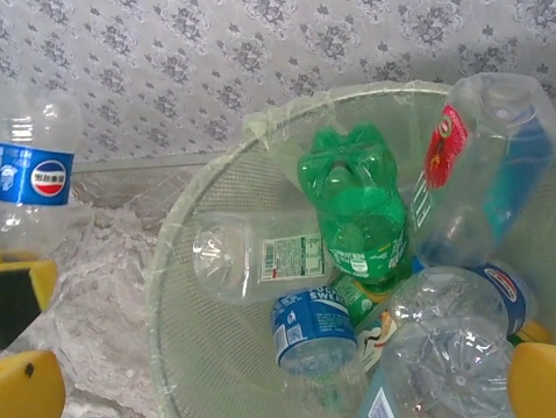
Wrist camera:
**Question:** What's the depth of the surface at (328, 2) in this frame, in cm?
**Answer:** It's about 50.4 centimeters away.

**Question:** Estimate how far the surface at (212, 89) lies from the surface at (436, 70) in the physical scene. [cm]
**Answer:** Approximately 31.0 centimeters.

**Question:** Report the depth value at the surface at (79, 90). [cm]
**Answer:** 72.3 centimeters.

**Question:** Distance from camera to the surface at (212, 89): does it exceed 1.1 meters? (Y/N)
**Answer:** N

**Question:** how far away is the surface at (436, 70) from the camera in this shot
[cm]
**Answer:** 55.2 centimeters.

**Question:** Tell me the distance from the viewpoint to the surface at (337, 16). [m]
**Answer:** The depth is 0.516 meters.

